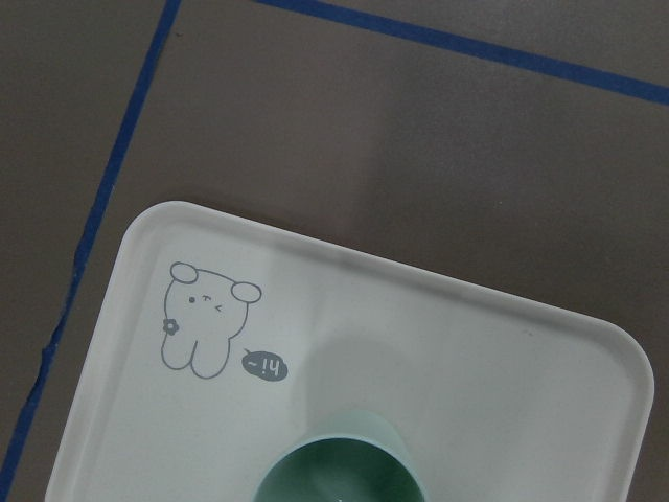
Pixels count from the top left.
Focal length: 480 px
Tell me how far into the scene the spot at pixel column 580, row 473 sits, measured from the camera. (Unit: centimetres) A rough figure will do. Roughly 26 centimetres.
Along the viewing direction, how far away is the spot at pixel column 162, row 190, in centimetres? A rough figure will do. Roughly 31 centimetres.
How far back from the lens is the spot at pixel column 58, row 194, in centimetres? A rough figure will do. Roughly 32 centimetres.
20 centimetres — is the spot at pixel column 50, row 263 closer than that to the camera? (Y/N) N.
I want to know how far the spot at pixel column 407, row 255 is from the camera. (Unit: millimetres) Roughly 285 millimetres.
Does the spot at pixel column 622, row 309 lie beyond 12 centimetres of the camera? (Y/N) Y.
